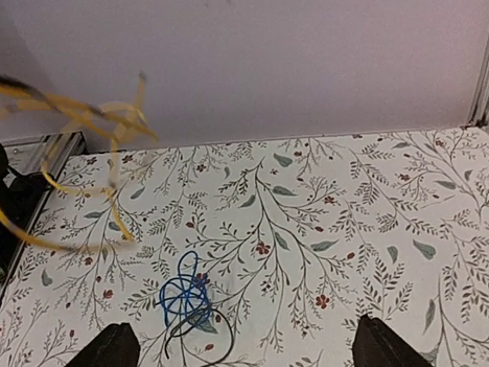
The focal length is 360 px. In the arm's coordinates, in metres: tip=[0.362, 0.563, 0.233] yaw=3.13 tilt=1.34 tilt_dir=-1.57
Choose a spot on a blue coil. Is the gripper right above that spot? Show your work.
Blue coil: pixel (185, 302)
Where the gripper would land: below the image
Error right in the image ≈ -0.075 m
Error up in the image ≈ 0.134 m
Image right, in the arm's axes = (cos(yaw), sin(yaw)) = (cos(3.13), sin(3.13)) = (-1.000, 0.012)
Image up, in the arm's axes = (-sin(yaw), cos(yaw)) = (-0.012, -1.000)
Move = error right · image right + error up · image up = -0.075 · (-1.000, 0.012) + 0.134 · (-0.012, -1.000) = (0.073, -0.135) m
Goal = tip + move = (0.362, 0.563) + (0.073, -0.135) = (0.435, 0.428) m
Distance to move = √(0.073² + (-0.135)²) = 0.153 m
Lined up (within 0.02 m)? 0.153 ≥ 0.02, so no
